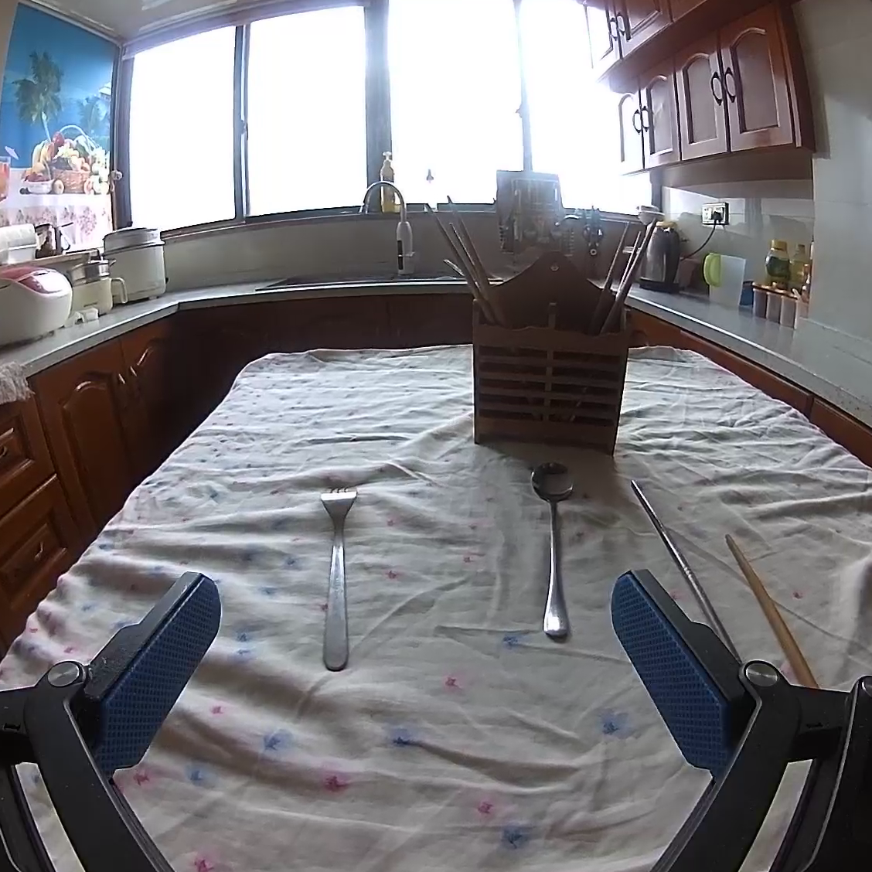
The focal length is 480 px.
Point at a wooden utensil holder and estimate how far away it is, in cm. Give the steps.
Location: (543, 385)
Opposite edges: (473, 377), (623, 382)
Size in pixels = sqrt((623 - 473)**2 + (382 - 377)**2) = 150 px
True size ~ 14.3 cm
Distance = focal length * true size / size in pixels = 480 * 14.3 / 150 = 45.8 cm
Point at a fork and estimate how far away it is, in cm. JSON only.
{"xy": [338, 503], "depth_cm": 34.9}
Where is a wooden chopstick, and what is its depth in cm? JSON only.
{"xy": [784, 636], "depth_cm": 20.0}
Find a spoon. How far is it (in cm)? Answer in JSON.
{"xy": [552, 482], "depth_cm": 37.7}
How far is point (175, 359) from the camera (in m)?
1.445
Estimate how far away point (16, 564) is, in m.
0.716
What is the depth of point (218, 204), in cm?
198.9
